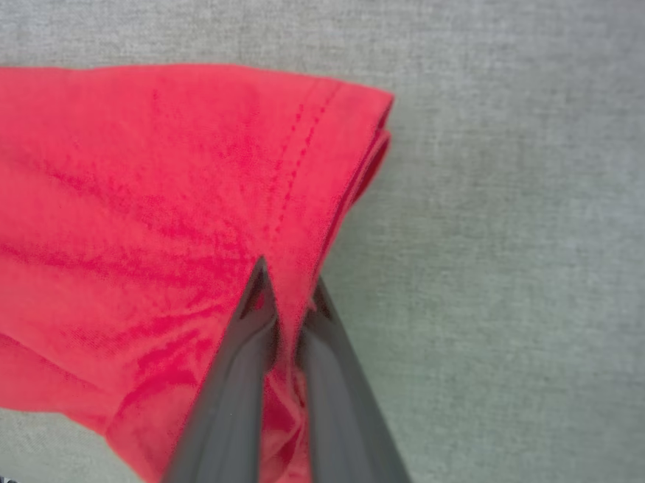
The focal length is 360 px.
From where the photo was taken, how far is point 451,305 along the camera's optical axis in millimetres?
116

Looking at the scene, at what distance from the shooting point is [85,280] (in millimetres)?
122

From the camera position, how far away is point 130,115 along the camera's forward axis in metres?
0.11

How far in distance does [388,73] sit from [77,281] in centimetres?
12.8

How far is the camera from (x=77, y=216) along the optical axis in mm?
118

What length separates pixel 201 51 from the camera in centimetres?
11.1

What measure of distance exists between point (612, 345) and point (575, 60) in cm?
8.4

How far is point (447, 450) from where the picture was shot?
0.12m

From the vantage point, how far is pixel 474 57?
0.11m

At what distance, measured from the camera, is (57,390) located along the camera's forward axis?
133 mm

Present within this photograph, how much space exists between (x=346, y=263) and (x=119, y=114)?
8.8 centimetres

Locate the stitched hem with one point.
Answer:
(313, 151)

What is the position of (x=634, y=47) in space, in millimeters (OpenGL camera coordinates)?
(87, 55, -107)

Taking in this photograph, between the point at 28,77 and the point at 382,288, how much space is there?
14.1 centimetres

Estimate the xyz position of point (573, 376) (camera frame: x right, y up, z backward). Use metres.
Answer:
(0.076, -0.041, -0.116)
